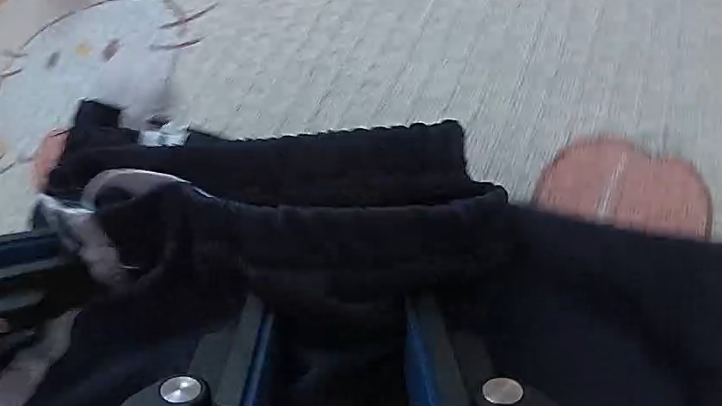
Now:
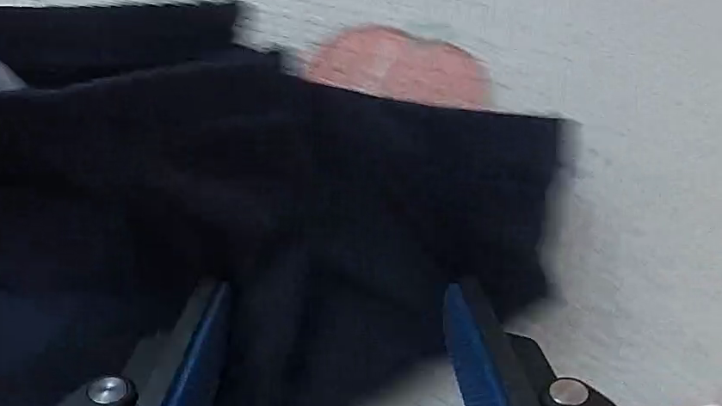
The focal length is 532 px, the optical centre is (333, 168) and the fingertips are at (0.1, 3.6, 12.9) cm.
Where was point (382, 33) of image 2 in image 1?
[609, 143]
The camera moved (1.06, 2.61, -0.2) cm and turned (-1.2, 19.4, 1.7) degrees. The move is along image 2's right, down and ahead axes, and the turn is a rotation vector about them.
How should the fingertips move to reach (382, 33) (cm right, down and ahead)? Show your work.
Match in image 1: (609, 143)
Lens distortion: large, but it has little effect on this depth
Without the rotation = (609, 143) rotated by (1.2, -19.4, -1.7) degrees = (407, 130)
Shift in y = 130 − 33 = 97 px
Pixels from centre = 130 − 168 = -38 px
Depth = (focal length × move down − pixels from centre × move ahead) ÷ shift = (532 × 2.61 − (-38) × (-0.2)) ÷ 97 = (1388.52 − 7.6) ÷ 97 = 1380.92 ÷ 97 = 14.2 cm
Right of the camera = (x − centre x) × depth ÷ focal length = (382 − 333) × 14.2 ÷ 532 = 1.3 cm
Down from the camera = (y − centre y) × depth ÷ focal length = (33 − 168) × 14.2 ÷ 532 = -3.6 cm
From the fingertips = (right, down, depth) − fingertips = (1.3, -3.6, 14.2) − (0.1, 3.6, 12.9) = (1.2, -7.2, 1.3) cm
Would the fingertips close on that exact spot? no
